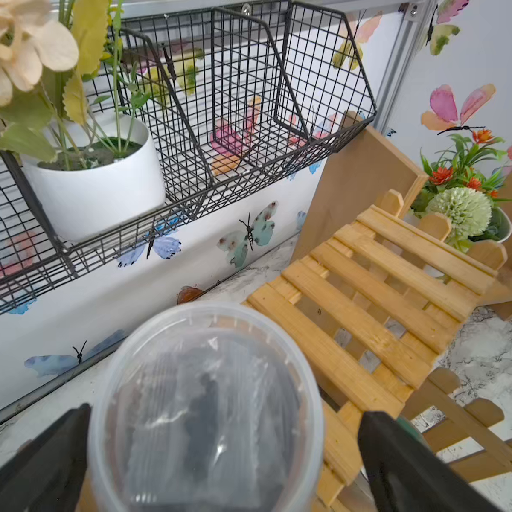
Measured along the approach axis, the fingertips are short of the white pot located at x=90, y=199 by twelve centimetres.
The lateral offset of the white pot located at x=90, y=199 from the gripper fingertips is nine centimetres left.
